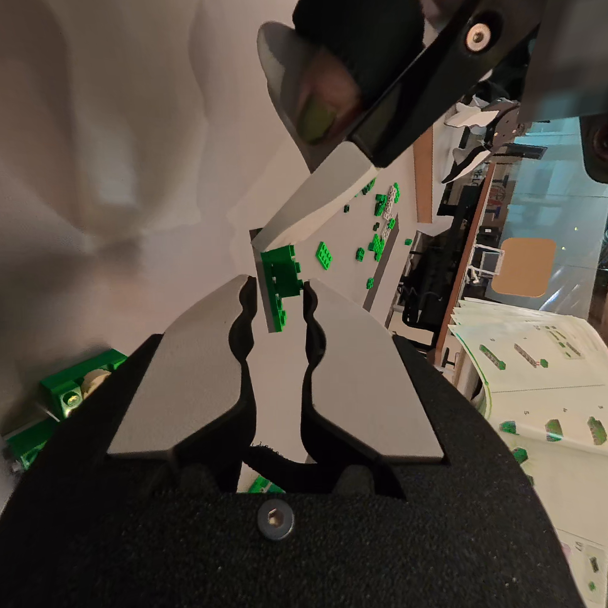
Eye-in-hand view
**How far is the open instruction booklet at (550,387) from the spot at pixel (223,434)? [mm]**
Approx. 455 millimeters

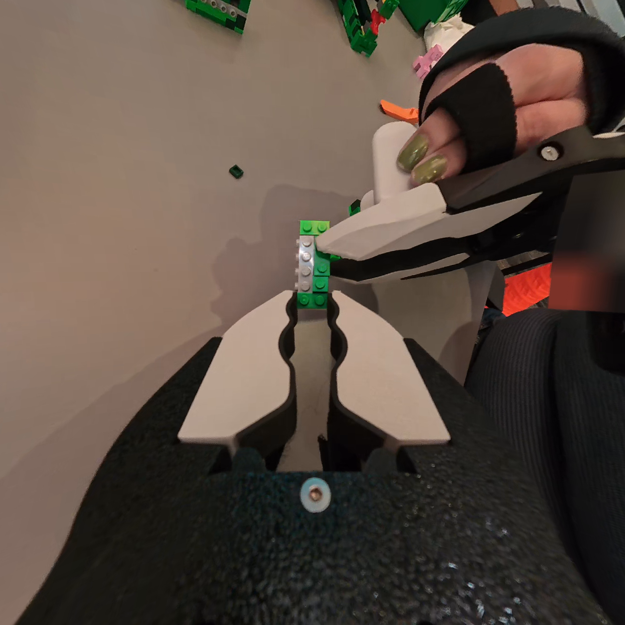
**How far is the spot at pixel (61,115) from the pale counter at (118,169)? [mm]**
Approx. 39 millimeters

